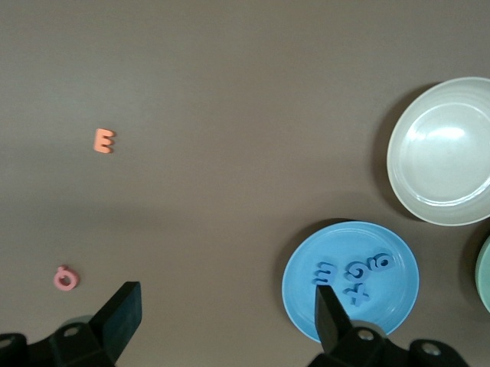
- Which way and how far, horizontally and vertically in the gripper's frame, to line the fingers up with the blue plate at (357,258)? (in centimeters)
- right 17.4 cm / down 6.7 cm
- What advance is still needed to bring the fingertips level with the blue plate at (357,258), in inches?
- 10.6 in
